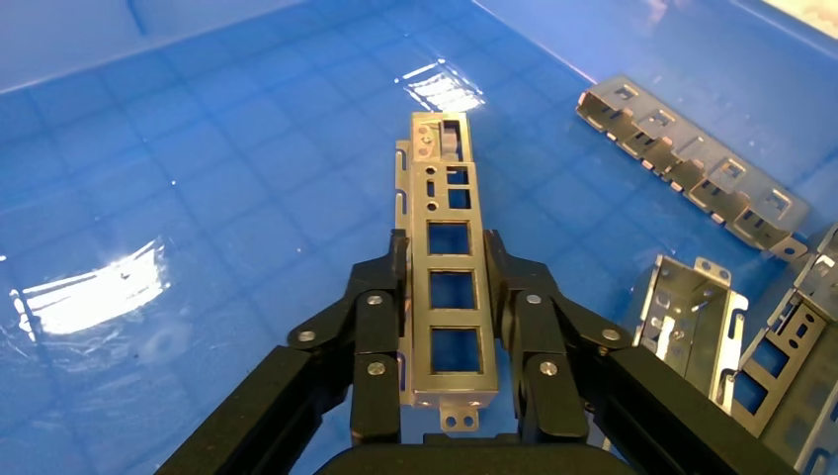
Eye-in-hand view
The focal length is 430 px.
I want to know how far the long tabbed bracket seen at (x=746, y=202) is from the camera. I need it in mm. About 201 mm.
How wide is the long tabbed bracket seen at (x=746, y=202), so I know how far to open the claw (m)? About 0.030 m.
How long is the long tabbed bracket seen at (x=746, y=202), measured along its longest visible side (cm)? About 11.9 cm.
